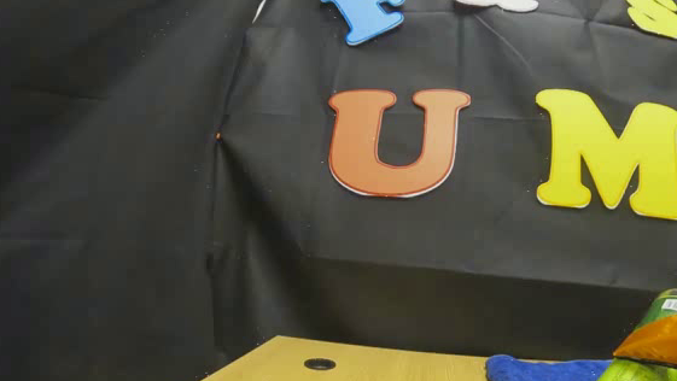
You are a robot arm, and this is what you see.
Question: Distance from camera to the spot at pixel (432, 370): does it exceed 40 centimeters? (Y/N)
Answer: Y

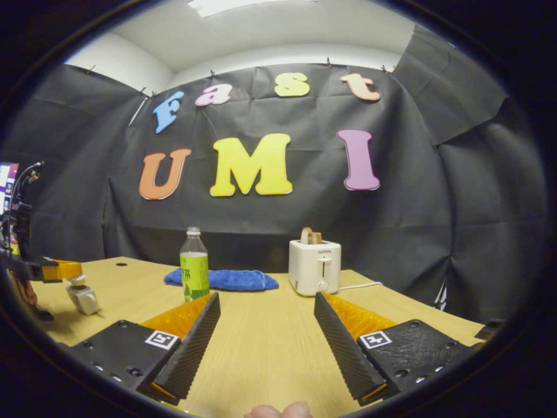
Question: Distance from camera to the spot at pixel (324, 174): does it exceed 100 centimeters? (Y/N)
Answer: N

